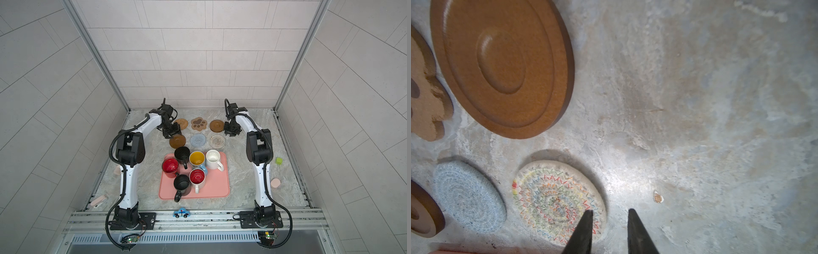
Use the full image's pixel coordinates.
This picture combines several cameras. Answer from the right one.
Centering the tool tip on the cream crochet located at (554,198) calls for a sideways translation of 5 centimeters to the left.
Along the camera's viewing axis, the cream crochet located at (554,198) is 14 centimeters out.
